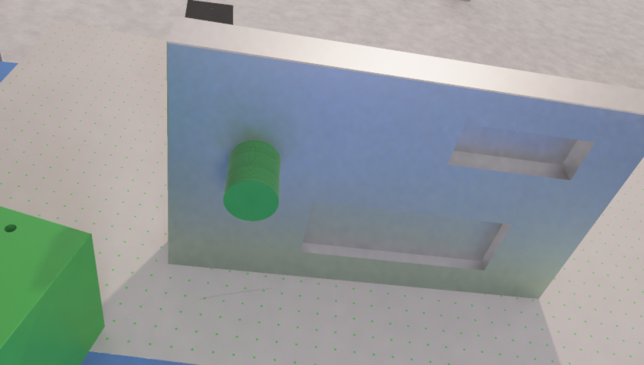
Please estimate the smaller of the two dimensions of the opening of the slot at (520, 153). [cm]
2
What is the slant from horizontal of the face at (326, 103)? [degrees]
90
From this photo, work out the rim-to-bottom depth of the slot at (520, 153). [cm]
1
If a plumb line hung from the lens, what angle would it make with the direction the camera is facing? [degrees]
49
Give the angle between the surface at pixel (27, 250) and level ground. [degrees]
0
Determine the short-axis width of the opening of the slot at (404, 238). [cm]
4
